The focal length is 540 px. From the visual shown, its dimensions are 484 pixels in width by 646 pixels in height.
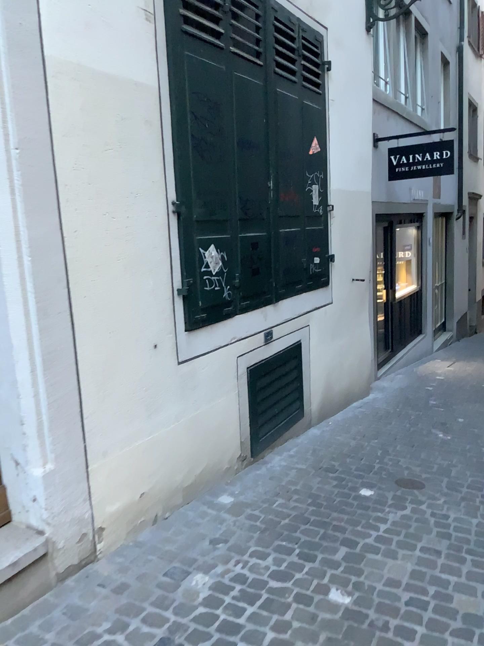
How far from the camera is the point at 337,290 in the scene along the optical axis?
482 cm

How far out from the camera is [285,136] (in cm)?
380

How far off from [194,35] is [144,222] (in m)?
1.09

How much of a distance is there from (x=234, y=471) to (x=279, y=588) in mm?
1241

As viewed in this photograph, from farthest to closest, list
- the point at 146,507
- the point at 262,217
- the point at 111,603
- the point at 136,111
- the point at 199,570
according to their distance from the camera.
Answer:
the point at 262,217 > the point at 146,507 > the point at 136,111 > the point at 199,570 > the point at 111,603

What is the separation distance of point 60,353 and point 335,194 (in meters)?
3.20

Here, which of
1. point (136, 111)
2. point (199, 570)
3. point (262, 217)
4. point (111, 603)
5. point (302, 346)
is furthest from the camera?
point (302, 346)

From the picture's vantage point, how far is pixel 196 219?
115 inches

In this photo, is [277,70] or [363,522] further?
[277,70]

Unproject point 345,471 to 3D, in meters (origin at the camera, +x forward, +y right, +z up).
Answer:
(3.54, 0.68, -1.02)

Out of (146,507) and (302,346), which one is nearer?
(146,507)

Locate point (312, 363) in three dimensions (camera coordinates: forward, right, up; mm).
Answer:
(4430, 588, -389)

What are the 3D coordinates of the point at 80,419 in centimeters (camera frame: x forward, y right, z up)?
(229, -68, -44)

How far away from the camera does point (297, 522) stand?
110 inches

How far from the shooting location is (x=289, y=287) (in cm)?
398

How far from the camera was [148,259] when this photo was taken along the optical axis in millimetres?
2625

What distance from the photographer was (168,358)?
2.80 meters

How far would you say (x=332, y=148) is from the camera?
4621mm

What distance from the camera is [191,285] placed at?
2.93m

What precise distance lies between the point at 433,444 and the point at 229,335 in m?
1.95

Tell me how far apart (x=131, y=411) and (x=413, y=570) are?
146 centimetres

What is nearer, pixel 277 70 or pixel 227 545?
pixel 227 545

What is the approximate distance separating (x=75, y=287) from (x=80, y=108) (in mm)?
729
